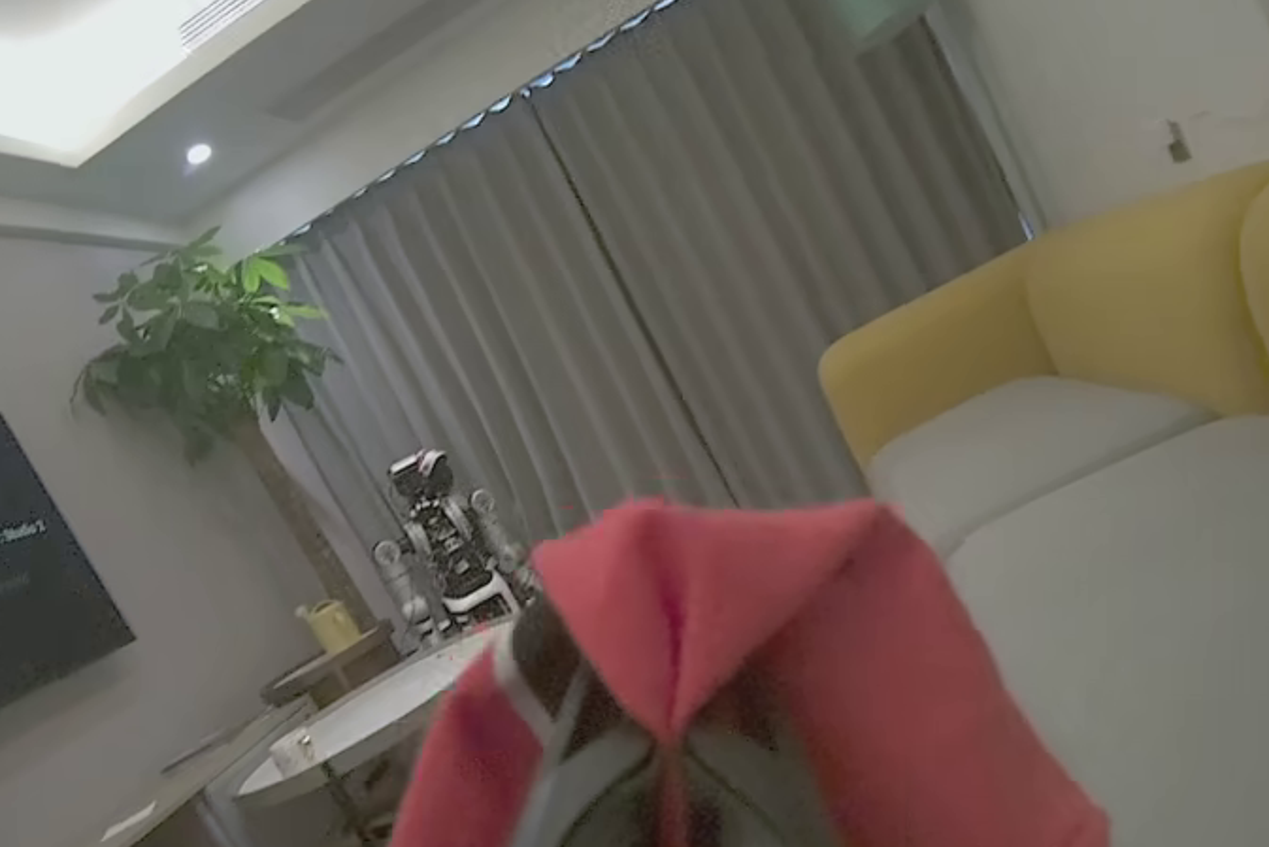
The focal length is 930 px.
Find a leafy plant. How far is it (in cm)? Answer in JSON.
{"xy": [206, 359], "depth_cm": 291.8}
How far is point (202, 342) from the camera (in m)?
2.90
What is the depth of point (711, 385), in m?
3.41
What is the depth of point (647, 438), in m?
3.46
